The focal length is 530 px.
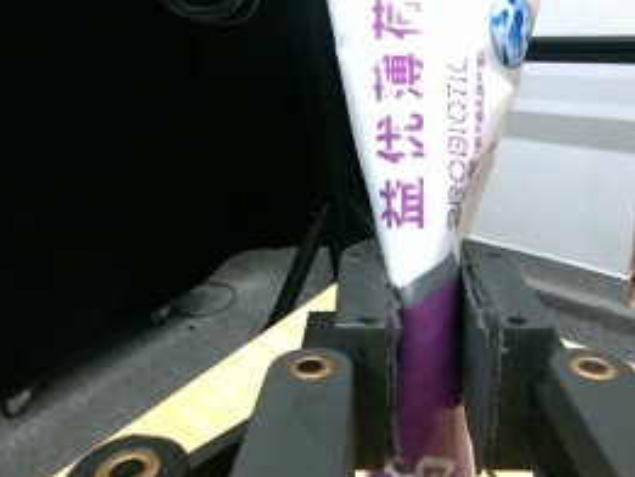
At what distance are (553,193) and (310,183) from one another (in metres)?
0.786

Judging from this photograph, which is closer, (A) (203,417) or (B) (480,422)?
(B) (480,422)

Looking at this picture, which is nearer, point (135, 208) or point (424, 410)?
point (424, 410)

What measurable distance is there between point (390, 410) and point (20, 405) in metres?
1.570

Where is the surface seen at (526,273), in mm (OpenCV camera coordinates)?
(594, 100, 1443)

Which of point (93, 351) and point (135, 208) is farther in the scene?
point (93, 351)

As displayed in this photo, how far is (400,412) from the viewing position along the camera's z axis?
0.089m

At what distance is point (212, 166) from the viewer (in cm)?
153.0

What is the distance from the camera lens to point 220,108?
4.876ft

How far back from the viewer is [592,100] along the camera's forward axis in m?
1.139

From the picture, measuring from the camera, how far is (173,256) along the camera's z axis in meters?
1.531

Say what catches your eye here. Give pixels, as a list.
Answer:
- toothpaste tube (431,142)

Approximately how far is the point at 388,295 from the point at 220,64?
146.3 centimetres

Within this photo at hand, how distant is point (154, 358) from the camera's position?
4.936 ft

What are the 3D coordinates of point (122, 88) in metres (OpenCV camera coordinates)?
(-0.451, -0.351, 1.300)

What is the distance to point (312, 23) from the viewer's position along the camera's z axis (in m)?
1.167

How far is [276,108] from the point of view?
1.607m

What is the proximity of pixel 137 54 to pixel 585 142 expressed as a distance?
42.27 inches
